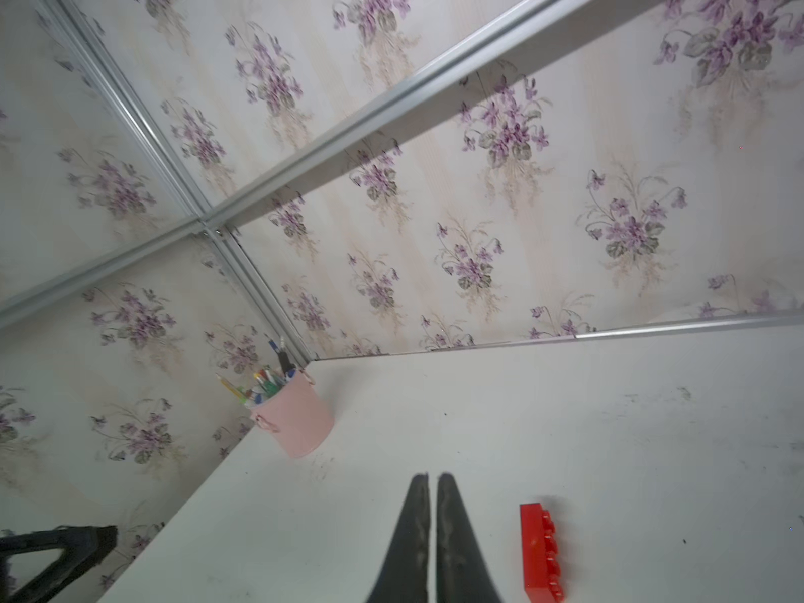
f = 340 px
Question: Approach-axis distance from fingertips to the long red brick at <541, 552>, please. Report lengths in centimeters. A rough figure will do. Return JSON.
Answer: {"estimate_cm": 10}

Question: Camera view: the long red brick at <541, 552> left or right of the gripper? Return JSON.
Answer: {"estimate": "right"}

